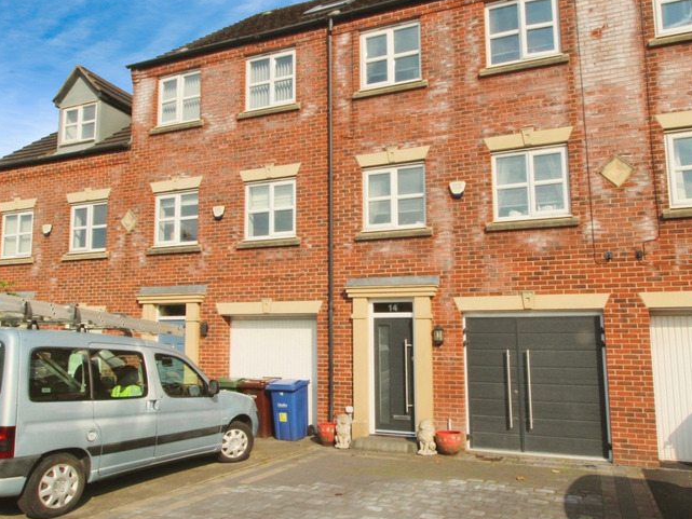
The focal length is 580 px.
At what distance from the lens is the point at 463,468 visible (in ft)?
28.4

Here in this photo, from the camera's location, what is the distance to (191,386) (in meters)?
8.64

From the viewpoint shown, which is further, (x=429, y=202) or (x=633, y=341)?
(x=429, y=202)

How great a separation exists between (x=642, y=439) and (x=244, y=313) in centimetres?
779

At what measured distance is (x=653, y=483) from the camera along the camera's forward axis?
765 centimetres

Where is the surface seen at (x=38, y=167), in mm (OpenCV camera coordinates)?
(-7922, -2390, 15798)

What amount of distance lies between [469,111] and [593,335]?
451cm

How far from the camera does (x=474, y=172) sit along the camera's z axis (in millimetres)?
10186

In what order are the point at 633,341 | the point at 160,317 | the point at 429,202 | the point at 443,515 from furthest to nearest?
the point at 160,317 > the point at 429,202 > the point at 633,341 > the point at 443,515

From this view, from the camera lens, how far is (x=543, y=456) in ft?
30.3

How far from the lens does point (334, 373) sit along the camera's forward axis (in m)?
11.1

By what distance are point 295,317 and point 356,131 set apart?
3955mm

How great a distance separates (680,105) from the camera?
28.9 feet

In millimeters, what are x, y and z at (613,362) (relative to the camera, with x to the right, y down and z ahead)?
(4254, 1629, 8818)

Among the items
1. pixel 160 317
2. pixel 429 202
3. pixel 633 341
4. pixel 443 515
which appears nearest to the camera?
pixel 443 515

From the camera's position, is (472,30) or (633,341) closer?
(633,341)

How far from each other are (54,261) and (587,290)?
12609mm

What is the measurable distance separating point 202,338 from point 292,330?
2.07 m

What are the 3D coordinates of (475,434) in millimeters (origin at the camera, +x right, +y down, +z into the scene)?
(2245, 3014, 9809)

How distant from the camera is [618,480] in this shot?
25.7 feet

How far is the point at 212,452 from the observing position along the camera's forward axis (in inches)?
349

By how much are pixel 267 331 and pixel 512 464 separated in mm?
5635
